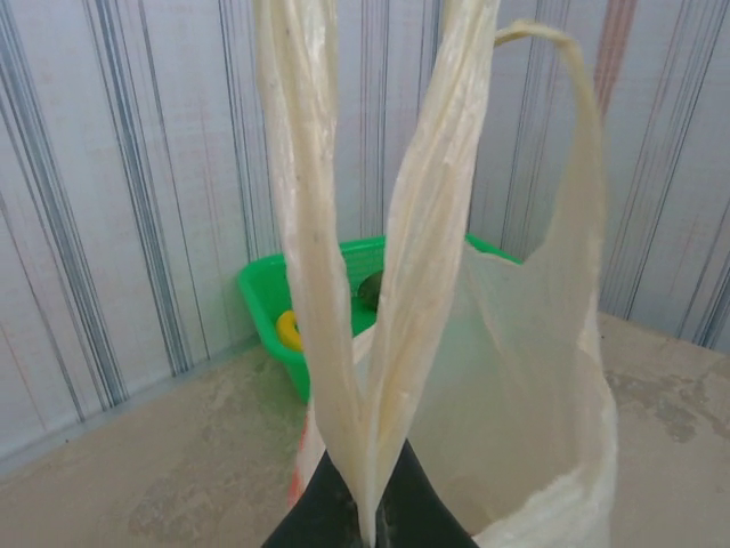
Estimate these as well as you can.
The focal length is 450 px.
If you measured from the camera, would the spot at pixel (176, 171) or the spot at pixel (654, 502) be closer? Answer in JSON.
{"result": "spot at pixel (654, 502)"}

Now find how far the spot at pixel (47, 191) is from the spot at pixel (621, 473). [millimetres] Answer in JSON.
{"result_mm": 619}

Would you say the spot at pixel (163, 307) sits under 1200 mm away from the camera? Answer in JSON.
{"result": true}

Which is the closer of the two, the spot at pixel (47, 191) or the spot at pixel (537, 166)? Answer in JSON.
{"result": "spot at pixel (47, 191)"}

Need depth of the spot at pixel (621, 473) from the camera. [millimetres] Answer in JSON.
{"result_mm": 427}

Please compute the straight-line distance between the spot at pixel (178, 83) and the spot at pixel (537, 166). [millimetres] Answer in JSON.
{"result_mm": 573}

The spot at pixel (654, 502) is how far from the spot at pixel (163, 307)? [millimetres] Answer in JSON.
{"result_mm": 556}

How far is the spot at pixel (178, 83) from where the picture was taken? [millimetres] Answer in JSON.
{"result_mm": 484}

